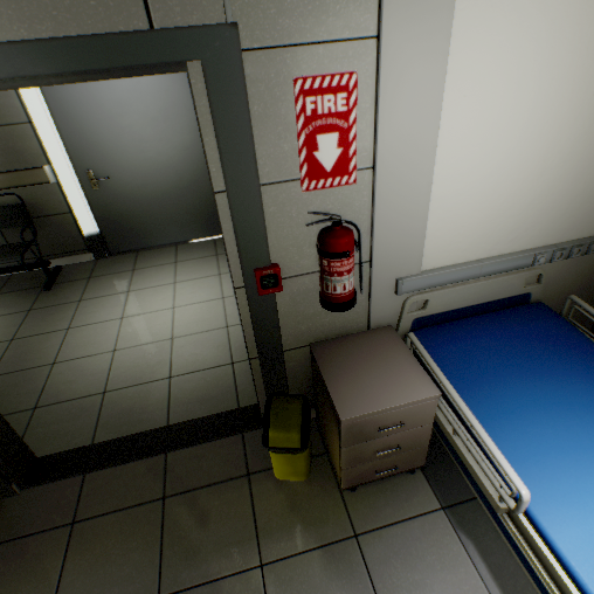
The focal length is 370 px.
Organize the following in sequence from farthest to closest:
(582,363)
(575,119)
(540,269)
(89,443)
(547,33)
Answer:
1. (89,443)
2. (540,269)
3. (582,363)
4. (575,119)
5. (547,33)

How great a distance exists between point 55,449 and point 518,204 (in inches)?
128

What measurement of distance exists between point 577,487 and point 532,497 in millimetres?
196

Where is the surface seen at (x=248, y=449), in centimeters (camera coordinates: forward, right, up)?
(240, -31, -99)

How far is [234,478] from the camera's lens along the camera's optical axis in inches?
88.3

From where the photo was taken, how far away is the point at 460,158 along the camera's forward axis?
5.89 ft

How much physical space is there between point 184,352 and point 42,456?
1186mm

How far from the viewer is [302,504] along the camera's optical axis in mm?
2083

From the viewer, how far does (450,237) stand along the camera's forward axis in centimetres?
204

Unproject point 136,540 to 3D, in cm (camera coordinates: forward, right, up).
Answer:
(200, -86, -131)

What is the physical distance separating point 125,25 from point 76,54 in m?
0.19

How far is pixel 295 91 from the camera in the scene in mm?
1476

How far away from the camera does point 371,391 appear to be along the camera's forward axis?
5.98 feet

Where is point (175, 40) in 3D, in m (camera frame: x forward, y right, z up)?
(1.29, -0.41, 0.87)

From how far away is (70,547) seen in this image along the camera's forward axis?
2.00 m

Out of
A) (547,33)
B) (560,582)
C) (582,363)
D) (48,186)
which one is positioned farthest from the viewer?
(48,186)

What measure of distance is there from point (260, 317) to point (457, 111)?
1.34 meters

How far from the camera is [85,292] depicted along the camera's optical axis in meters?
4.19

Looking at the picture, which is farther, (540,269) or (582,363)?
(540,269)

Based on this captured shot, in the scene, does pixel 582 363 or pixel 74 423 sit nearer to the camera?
pixel 582 363

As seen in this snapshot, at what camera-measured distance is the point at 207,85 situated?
4.53 ft

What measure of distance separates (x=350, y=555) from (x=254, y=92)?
2165 mm

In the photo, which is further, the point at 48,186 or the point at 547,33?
the point at 48,186
